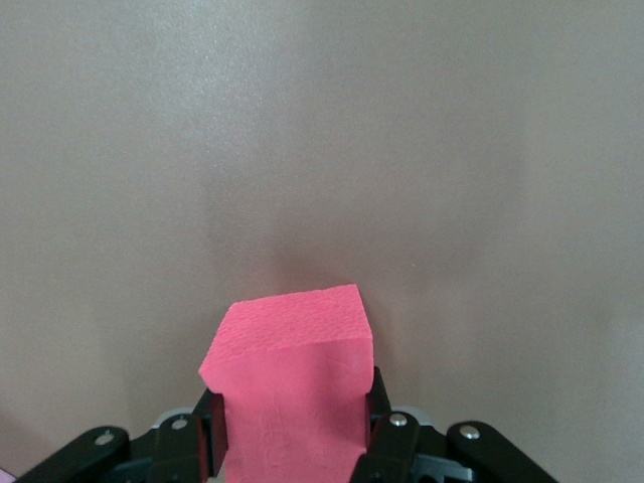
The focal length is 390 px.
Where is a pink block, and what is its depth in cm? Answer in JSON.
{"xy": [289, 361], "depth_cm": 12.5}
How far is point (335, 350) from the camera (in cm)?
12.5
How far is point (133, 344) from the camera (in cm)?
18.8
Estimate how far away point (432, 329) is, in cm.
19.0
